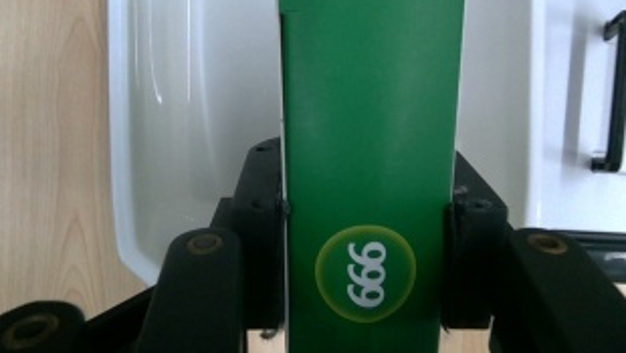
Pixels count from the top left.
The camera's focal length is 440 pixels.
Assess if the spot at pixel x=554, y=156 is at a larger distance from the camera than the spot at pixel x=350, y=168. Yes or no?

yes

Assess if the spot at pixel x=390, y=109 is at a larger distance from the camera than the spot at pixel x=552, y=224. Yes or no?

no

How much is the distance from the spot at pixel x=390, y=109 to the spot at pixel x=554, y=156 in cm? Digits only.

27.4

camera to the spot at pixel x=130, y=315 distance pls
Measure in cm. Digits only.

7.0

